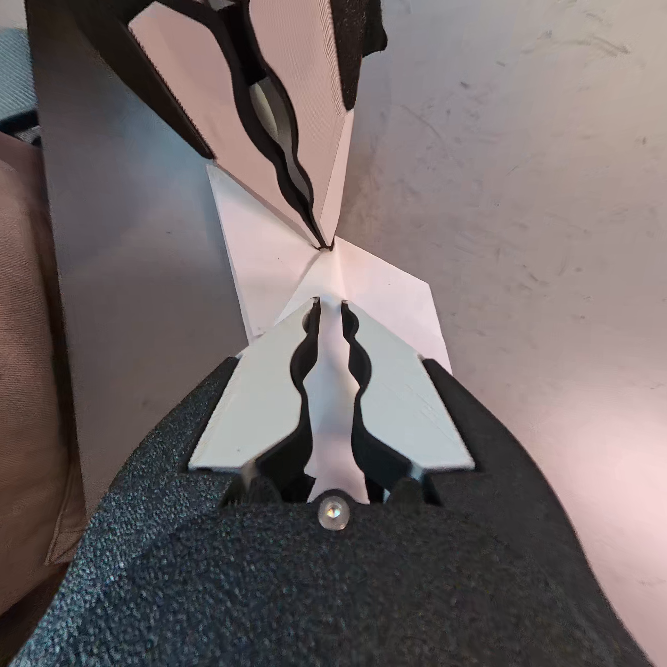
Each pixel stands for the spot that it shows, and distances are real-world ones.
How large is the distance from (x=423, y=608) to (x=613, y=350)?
0.565 ft

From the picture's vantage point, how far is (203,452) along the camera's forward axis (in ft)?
0.218

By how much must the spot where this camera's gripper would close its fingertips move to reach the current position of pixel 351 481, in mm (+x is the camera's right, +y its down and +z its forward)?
(10, 99, 7)

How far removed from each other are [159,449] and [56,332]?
180 mm

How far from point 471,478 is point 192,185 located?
20.2 cm

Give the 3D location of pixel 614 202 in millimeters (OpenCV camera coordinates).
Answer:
(147, -69, 146)

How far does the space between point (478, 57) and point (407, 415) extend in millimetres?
200

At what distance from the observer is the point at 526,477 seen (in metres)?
0.062

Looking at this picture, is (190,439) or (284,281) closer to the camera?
(190,439)

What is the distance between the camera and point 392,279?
0.159m

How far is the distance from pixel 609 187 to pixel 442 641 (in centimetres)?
20.6

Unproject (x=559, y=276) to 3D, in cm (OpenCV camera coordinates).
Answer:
(12.0, -3.1, 14.9)

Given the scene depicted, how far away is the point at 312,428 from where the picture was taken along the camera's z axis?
0.163m

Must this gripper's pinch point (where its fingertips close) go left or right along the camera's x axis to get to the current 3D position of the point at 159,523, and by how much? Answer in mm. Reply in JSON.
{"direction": "left", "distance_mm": 33}

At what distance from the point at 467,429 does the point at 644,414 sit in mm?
146

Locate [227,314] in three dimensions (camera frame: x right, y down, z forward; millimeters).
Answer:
(-64, -11, 169)

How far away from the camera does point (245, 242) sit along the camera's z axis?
168 millimetres

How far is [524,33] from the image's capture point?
0.151m

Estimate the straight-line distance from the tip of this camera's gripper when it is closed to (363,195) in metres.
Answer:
0.067

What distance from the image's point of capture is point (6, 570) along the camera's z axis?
16.6 centimetres

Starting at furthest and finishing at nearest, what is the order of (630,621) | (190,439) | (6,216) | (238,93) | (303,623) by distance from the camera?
(6,216) → (630,621) → (238,93) → (190,439) → (303,623)

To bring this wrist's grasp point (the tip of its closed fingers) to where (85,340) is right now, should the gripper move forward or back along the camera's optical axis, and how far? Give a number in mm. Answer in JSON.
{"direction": "forward", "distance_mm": 25}

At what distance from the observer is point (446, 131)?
0.511ft

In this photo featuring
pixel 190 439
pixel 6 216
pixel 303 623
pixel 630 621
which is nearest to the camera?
pixel 303 623

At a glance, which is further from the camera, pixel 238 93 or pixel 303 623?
pixel 238 93

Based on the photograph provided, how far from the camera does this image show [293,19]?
84 mm

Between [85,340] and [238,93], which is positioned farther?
[85,340]
